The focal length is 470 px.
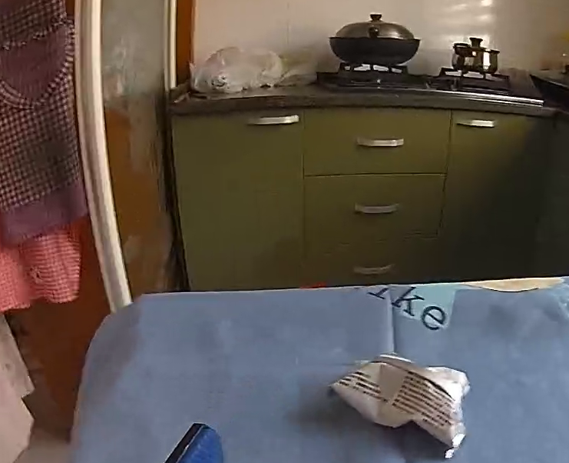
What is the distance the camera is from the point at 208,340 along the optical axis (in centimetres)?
32.8

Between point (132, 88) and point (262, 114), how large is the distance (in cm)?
44.6

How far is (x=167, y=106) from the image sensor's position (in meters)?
1.36

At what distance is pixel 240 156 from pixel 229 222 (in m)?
0.21

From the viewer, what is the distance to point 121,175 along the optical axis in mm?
971

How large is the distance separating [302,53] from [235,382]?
67.05 inches

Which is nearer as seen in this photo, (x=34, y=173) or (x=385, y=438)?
(x=385, y=438)

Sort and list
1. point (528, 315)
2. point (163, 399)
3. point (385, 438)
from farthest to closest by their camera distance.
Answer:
point (528, 315) → point (163, 399) → point (385, 438)

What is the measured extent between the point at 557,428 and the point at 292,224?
128.9cm

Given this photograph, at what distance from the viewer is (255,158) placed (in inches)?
56.37

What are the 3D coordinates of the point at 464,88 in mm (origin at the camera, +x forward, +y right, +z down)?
(1544, 608, -528)

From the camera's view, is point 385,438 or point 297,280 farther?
point 297,280

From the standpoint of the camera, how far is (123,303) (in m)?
0.88

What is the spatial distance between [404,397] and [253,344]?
4.65 inches

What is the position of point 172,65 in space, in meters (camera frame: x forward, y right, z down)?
(1.462, -0.385, -0.543)

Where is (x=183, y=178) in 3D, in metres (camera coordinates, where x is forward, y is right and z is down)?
(1.437, -0.316, -0.166)

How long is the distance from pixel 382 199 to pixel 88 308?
951 millimetres

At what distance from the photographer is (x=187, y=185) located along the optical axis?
144.8cm

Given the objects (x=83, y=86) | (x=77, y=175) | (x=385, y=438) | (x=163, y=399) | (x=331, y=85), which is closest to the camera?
(x=385, y=438)

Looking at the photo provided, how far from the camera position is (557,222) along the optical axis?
1432 mm

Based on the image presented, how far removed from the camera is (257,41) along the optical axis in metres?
1.77

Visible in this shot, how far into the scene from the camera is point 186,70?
1.64m

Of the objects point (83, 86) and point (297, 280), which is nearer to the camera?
point (83, 86)
